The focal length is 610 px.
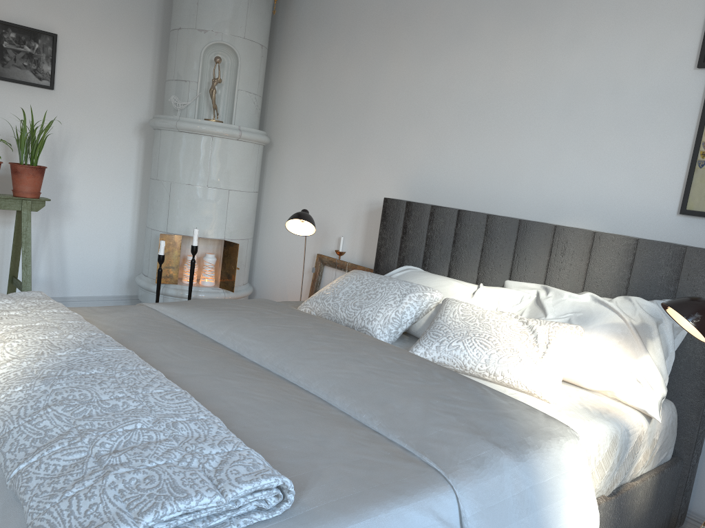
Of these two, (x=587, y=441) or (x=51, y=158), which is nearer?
(x=587, y=441)

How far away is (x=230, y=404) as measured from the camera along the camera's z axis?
1.43 meters

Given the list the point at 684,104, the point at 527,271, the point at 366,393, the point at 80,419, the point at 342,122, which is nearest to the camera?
the point at 80,419

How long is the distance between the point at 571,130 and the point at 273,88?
2.31 metres

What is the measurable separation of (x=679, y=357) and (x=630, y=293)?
0.91 ft

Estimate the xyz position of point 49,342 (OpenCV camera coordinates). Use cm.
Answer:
(-76, 17, 153)

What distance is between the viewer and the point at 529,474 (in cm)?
140

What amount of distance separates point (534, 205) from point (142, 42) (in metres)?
2.86

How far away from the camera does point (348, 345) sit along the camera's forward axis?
6.11ft

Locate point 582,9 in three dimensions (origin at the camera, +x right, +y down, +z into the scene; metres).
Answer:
(0.97, -1.12, 2.57)

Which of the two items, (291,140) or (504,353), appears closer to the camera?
(504,353)

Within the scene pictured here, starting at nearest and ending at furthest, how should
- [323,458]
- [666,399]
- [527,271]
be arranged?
[323,458], [666,399], [527,271]

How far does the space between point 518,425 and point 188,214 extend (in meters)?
2.75

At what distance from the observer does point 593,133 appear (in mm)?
2534

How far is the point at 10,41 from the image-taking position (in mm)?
3552

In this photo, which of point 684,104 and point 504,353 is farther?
point 684,104

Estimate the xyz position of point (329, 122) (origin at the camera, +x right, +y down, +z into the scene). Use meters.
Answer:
(-0.14, -0.95, 3.79)

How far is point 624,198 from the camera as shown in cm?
244

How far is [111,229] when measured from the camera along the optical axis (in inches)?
165

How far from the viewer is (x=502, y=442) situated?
1.46 metres

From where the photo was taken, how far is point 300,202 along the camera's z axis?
401 cm

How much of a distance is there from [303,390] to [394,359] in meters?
0.32

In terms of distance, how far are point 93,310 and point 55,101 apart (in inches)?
88.0
